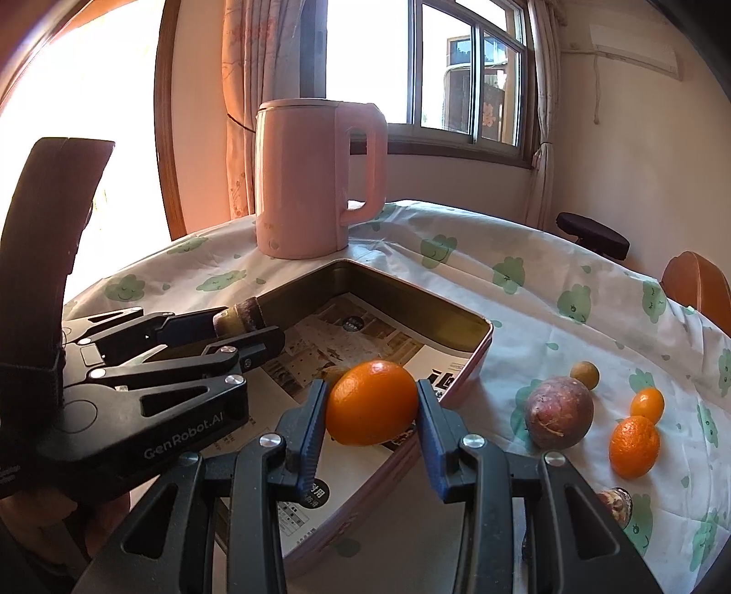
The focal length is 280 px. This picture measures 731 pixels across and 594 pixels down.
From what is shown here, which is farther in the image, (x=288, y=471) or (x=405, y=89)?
(x=405, y=89)

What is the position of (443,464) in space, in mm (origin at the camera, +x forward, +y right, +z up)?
(69, 21, -42)

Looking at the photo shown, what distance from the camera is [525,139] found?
1594mm

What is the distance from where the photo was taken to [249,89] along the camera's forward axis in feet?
2.017

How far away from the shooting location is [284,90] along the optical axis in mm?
716

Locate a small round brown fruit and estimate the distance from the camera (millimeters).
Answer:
(585, 374), 175 millimeters

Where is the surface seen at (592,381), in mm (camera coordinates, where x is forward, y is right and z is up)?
(172, 184, -55)

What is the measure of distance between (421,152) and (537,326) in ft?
4.146

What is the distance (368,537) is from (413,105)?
1.545 meters

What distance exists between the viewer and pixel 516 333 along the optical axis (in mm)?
240

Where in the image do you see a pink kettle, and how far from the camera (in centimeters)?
(315, 182), 32.0 centimeters

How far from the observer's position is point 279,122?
0.270 meters

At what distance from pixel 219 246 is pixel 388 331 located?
299mm

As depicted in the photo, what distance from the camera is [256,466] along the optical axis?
0.064 meters

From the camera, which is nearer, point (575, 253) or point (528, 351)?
point (528, 351)

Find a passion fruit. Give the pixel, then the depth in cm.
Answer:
(558, 411), 12.8 cm

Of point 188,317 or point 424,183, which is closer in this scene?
point 188,317

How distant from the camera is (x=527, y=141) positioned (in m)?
1.599

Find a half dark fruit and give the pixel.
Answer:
(617, 502)

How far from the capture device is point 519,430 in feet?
0.519

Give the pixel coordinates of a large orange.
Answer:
(371,402)

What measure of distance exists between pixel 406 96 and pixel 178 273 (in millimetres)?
1380
